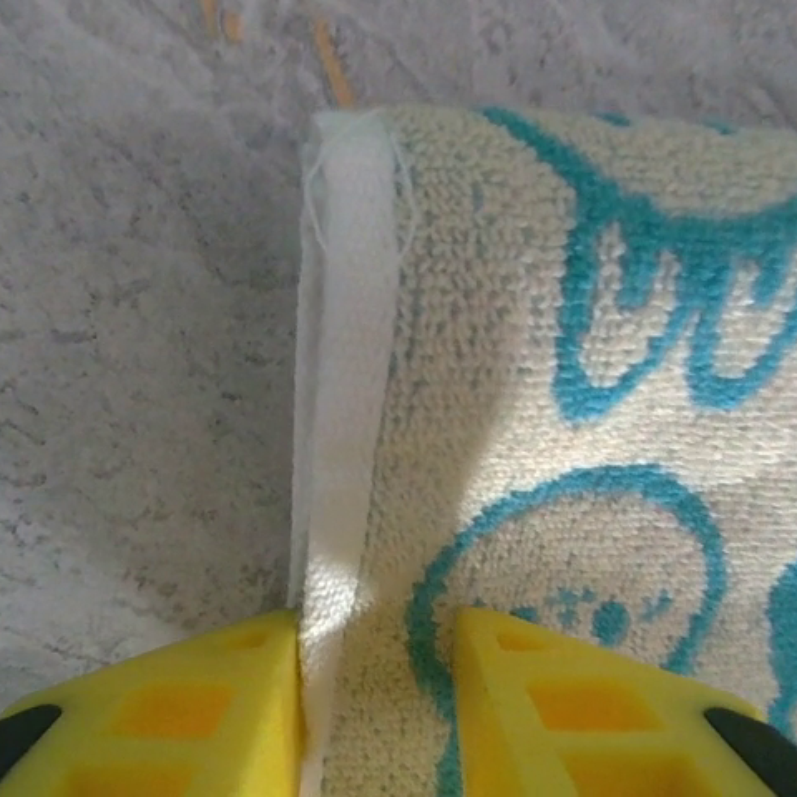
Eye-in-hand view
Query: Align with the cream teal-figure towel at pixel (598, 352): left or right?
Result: Right.
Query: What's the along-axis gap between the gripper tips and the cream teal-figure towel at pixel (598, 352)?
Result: 0.6 centimeters.
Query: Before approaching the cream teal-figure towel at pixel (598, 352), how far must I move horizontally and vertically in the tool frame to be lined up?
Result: 2.6 centimeters to the right / 4.2 centimeters up.
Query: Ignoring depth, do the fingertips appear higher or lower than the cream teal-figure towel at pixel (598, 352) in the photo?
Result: Lower.
